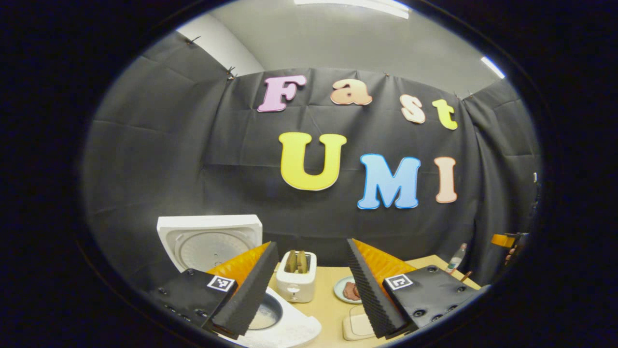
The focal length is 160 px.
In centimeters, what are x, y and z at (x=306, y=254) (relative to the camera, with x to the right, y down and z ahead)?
(-1.1, 37.4, 56.5)

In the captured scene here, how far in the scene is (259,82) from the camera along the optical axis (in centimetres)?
84.9

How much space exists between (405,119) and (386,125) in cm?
14.9

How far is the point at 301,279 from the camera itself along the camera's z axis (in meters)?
0.403

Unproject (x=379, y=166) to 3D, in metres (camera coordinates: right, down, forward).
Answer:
(0.356, -0.054, 0.730)

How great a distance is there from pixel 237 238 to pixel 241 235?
0.013 m

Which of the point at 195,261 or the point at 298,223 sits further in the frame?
the point at 298,223

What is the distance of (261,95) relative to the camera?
0.845 metres

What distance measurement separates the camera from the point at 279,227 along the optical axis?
2.557ft

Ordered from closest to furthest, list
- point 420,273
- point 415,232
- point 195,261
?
point 420,273 → point 195,261 → point 415,232

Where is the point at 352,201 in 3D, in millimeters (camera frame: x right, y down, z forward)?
(218, 146, 749)

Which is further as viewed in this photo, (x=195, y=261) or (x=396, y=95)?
(x=396, y=95)

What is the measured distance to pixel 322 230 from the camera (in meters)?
0.759

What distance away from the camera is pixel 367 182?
738 millimetres

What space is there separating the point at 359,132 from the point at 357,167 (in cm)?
21.9

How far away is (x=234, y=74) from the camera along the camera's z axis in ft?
3.137

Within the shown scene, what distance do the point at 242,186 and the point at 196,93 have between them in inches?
29.83

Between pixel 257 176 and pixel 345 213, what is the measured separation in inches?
20.44

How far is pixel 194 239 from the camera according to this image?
9.27 inches

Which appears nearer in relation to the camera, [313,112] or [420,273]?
[420,273]

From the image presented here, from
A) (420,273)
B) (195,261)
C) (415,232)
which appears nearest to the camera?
(420,273)

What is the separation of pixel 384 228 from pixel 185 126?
1.285 metres

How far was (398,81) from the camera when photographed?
731 mm
